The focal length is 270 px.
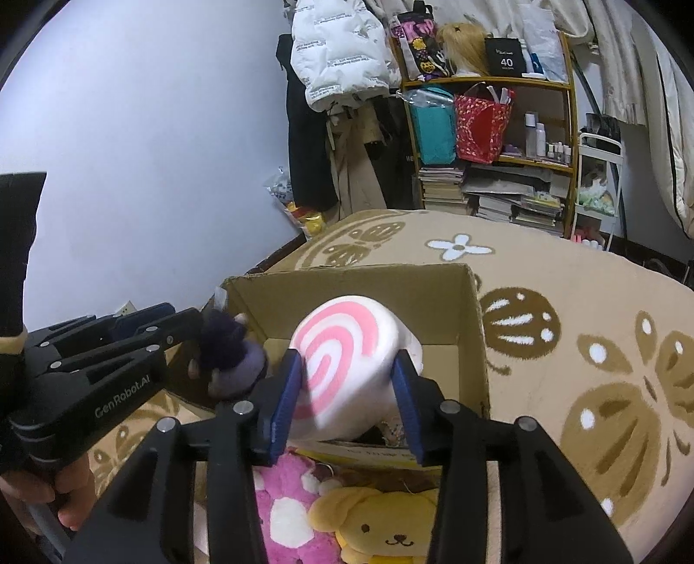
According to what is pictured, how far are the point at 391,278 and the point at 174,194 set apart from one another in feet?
3.503

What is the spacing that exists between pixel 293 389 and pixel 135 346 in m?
0.084

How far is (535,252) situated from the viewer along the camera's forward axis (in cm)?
36.2

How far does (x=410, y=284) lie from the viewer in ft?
0.748

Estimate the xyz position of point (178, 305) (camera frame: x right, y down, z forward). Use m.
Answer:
(-0.758, 0.079, 1.033)

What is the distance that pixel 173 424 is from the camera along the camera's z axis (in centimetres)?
6.2

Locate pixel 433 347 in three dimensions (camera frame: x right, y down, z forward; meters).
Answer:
(0.094, 0.065, 0.274)

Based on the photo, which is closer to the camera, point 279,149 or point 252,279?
point 252,279

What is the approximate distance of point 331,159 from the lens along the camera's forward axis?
1.044m

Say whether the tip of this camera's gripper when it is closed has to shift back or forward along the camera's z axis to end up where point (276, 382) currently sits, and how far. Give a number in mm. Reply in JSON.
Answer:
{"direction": "back", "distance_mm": 37}

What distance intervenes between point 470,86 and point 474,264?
0.874 m

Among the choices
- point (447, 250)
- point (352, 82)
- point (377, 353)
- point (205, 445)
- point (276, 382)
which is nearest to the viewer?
point (205, 445)

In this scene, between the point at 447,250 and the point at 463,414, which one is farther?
the point at 447,250

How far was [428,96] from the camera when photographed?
0.798m

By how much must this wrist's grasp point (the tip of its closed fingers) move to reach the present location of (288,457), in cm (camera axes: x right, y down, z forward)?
(-4.6, 9.4, 4.5)

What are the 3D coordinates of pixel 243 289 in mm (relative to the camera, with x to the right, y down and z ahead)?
(-114, 2, 281)

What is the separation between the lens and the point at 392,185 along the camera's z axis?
114.3 centimetres

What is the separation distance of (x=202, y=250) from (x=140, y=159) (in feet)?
1.659

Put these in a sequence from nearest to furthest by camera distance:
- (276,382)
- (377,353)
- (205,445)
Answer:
(205,445) < (276,382) < (377,353)

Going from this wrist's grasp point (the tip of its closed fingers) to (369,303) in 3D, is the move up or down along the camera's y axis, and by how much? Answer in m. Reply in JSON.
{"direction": "up", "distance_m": 0.029}

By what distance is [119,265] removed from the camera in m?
0.786

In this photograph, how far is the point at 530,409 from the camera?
191 millimetres

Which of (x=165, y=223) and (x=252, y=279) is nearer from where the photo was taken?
(x=252, y=279)

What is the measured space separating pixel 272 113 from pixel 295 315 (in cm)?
121.3

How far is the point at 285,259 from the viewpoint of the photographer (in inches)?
22.10

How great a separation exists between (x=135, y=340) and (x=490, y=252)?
0.449m

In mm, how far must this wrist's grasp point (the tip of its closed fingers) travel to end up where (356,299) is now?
32
